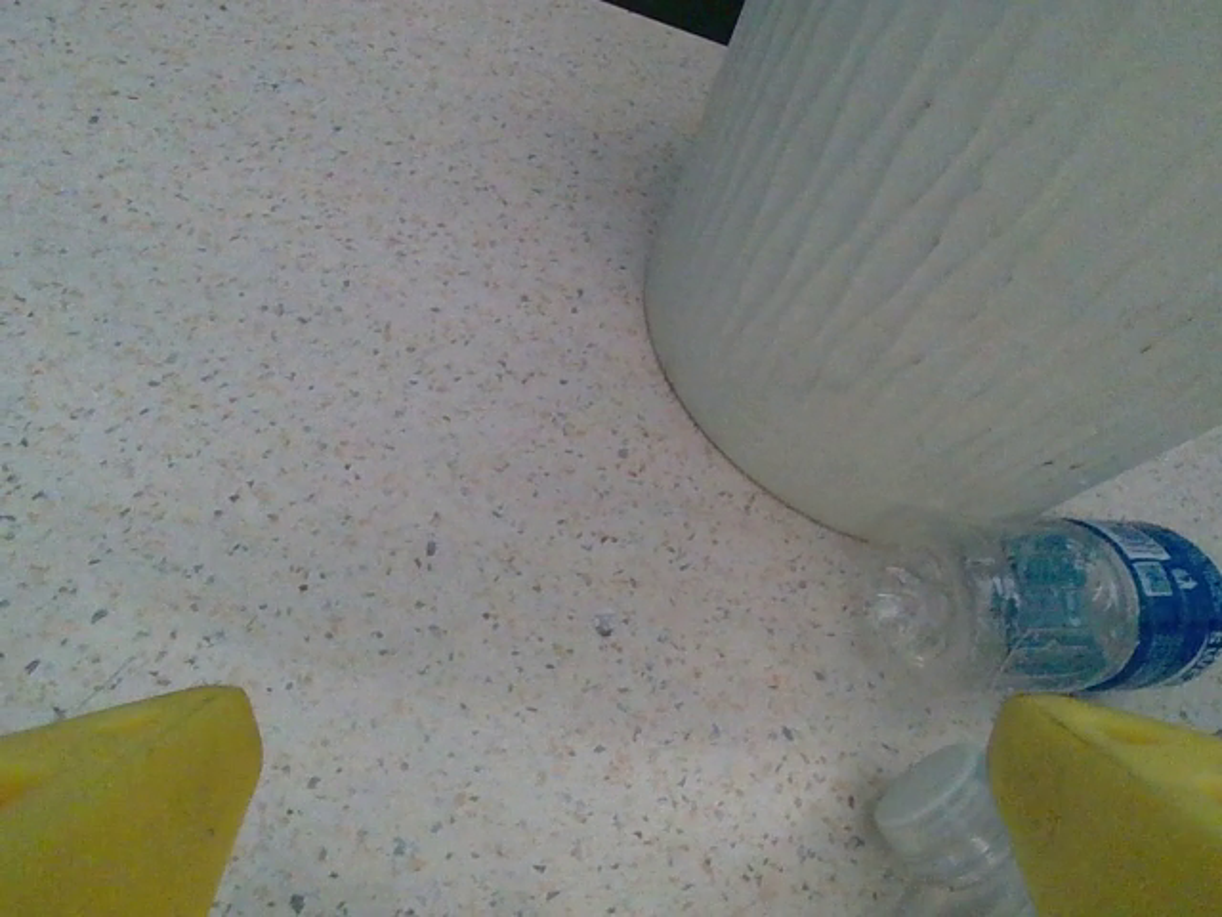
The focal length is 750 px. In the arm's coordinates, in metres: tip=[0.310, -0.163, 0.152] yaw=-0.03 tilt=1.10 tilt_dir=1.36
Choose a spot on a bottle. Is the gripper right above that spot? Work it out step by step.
Bottle: at (1066, 606)
Spot straight below the gripper: (452, 853)
Offset right in the image ≈ 0.191 m
Offset up in the image ≈ 0.080 m
Image right, in the arm's axes = (cos(yaw), sin(yaw)) = (cos(-0.03), sin(-0.03)) = (1.000, -0.030)
Image up, in the arm's axes = (-sin(yaw), cos(yaw)) = (0.030, 1.000)
Move = offset right * image right + offset up * image up = 0.191 * (1.000, -0.030) + 0.080 * (0.030, 1.000) = (0.193, 0.074) m
Target = tip + move = (0.310, -0.163) + (0.193, 0.074) = (0.503, -0.089) m
Distance to move = sqrt(0.193^2 + 0.074^2) = 0.207 m
Lined up (within 0.02 m)? 0.207 >= 0.02, so no
